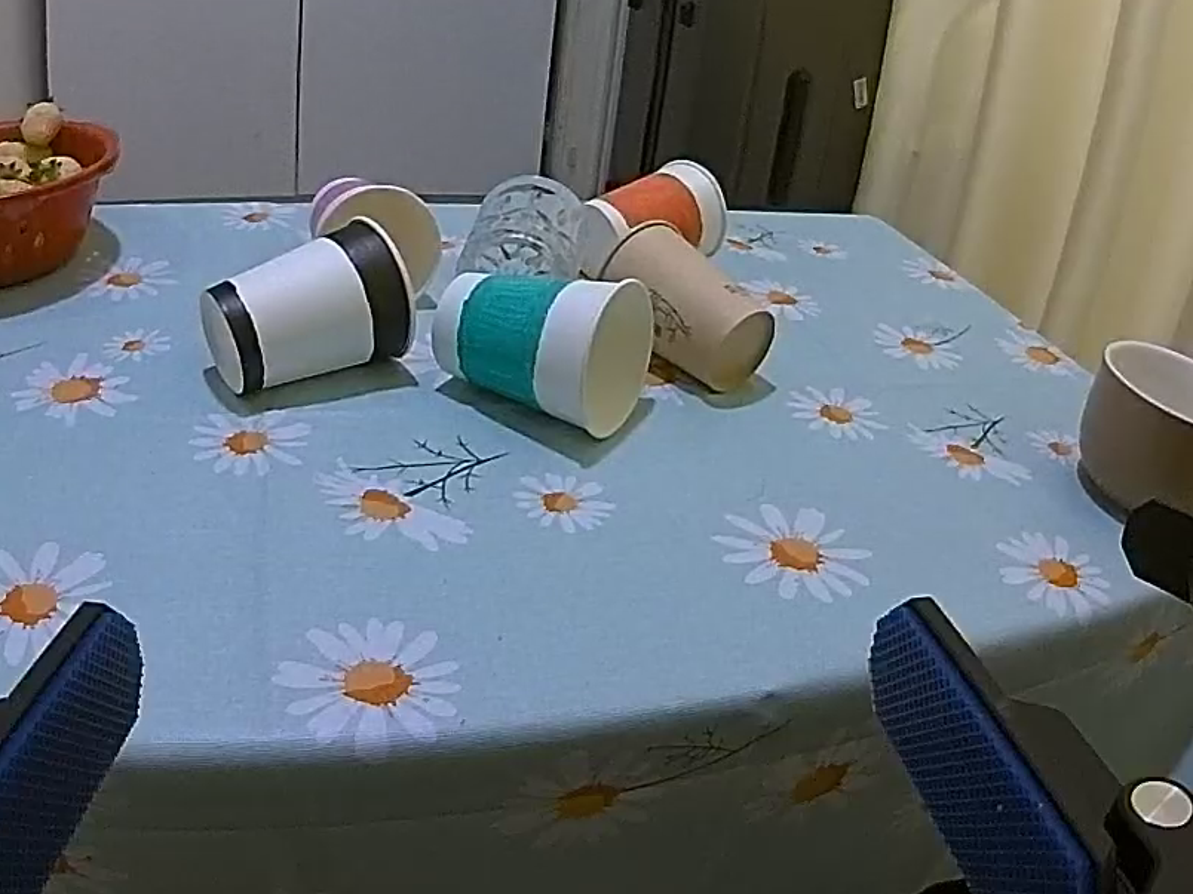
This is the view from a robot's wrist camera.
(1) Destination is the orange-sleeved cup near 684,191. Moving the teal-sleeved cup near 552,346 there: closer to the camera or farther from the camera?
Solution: Farther
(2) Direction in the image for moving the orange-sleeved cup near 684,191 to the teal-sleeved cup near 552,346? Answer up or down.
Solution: Down
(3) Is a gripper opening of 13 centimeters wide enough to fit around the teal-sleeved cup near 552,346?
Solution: Yep
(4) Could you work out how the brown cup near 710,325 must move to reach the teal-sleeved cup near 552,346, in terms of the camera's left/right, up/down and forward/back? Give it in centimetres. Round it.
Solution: 8 centimeters left, 1 centimeter down, 6 centimeters back
